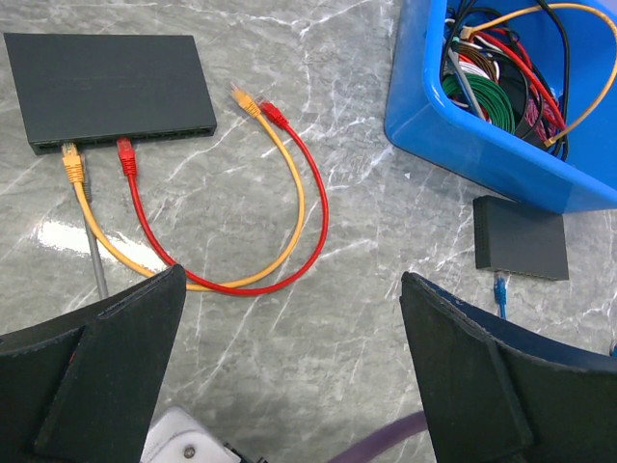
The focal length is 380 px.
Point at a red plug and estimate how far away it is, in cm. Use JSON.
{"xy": [125, 149], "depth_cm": 34.2}
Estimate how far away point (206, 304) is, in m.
0.359
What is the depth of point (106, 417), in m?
0.093
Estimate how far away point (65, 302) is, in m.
0.313
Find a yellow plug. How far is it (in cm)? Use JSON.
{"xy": [245, 101], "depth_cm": 40.8}
